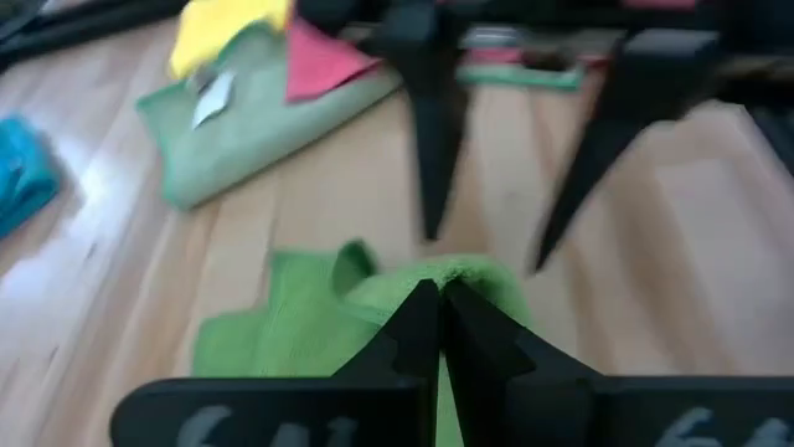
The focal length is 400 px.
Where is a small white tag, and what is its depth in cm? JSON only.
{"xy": [214, 101], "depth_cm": 32.0}
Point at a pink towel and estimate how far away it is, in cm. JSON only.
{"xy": [326, 61], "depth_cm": 30.8}
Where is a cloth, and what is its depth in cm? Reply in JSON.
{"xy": [29, 178], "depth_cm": 32.5}
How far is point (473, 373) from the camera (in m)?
0.075
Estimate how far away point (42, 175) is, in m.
0.330
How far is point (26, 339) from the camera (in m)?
0.260
